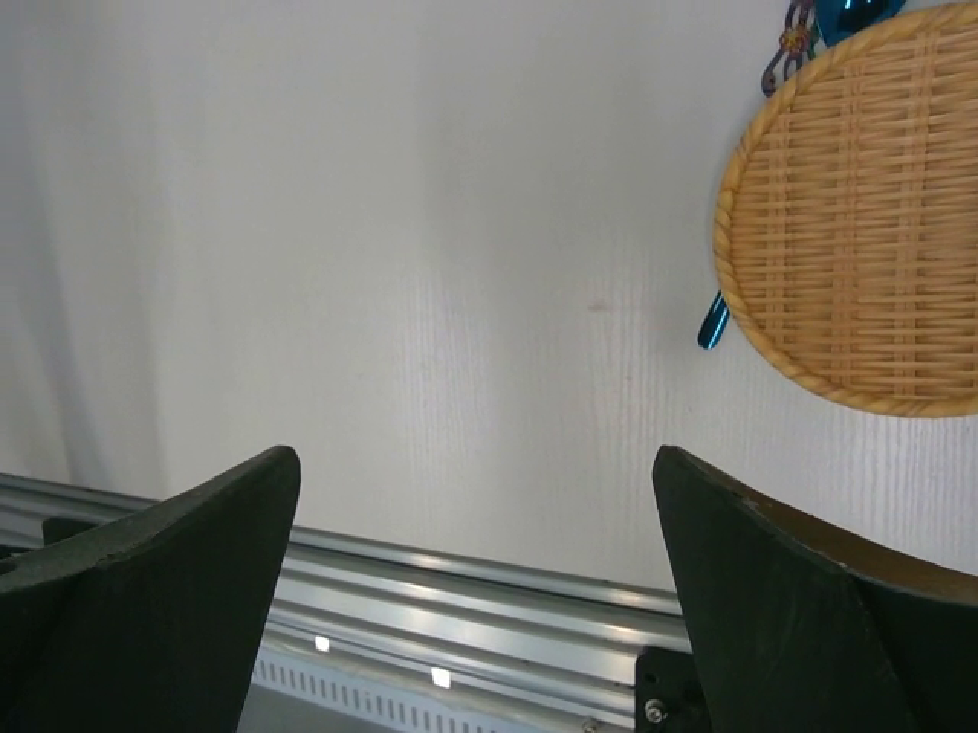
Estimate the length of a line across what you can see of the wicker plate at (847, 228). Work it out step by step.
Actual size ≈ 16.5 cm
Edge pixels: (845, 41), (845, 403)
Size in the image = 403 - 41 = 362 px
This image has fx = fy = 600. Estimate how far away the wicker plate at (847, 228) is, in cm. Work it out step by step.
Distance = focal length × actual size / size in the image = 600 × 16.5 / 362 = 27.3 cm
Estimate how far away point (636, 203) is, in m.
0.332
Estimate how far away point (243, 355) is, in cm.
47.4
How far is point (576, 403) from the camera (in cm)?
36.7
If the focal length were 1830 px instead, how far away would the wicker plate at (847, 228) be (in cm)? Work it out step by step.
Distance = focal length × actual size / size in the image = 1830 × 16.5 / 362 = 83.4 cm
